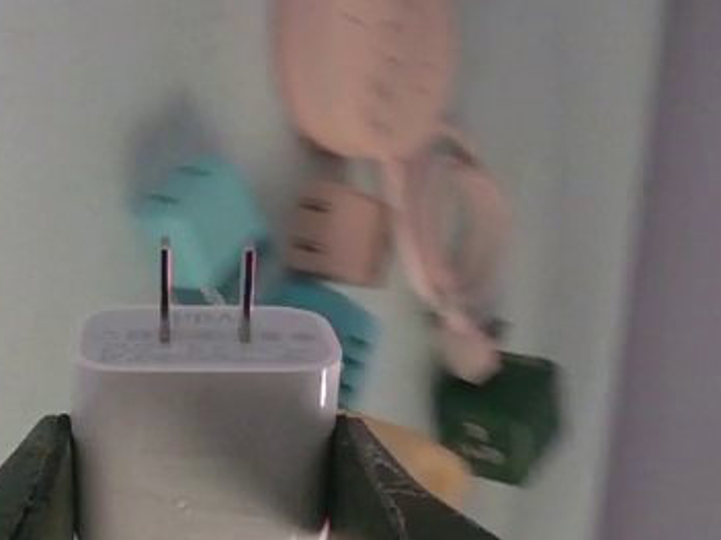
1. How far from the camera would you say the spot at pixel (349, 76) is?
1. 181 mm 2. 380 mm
2.
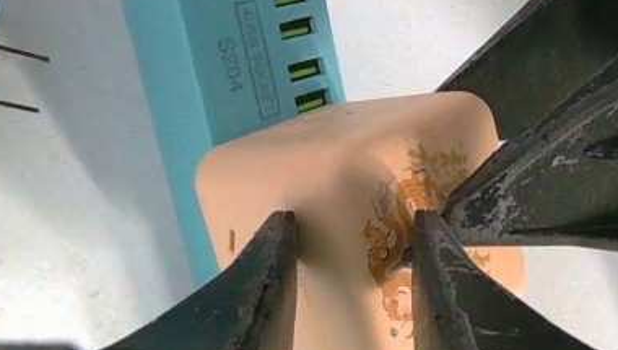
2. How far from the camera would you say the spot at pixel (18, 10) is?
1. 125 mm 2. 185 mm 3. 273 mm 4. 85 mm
2.
